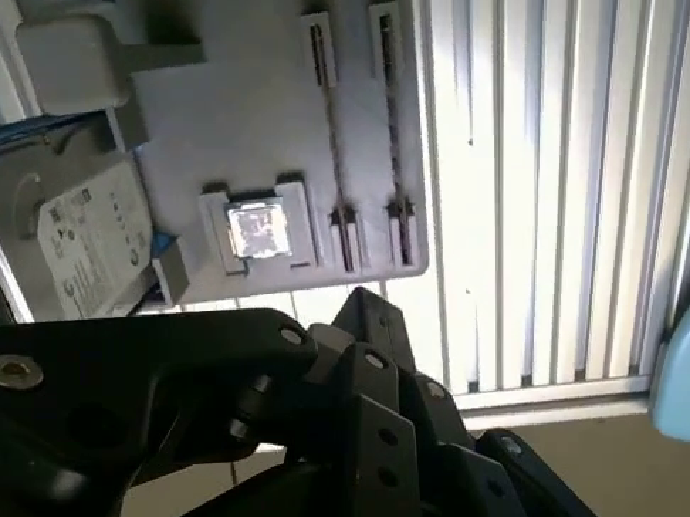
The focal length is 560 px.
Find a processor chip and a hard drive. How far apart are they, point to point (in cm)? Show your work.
Processor chip: pixel (259, 233), depth ~ 34.6 cm
Hard drive: pixel (41, 212), depth ~ 24.2 cm
Gap across the image ~ 7.8 cm
Depth gap = 34.6 - 24.2 = 10.4 cm
Distance = sqrt(gap across the image**2 + depth gap**2) = sqrt(7.8**2 + 10.4**2) = 13.0 cm
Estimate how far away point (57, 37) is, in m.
0.19
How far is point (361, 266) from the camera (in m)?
0.36
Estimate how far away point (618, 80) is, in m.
0.32
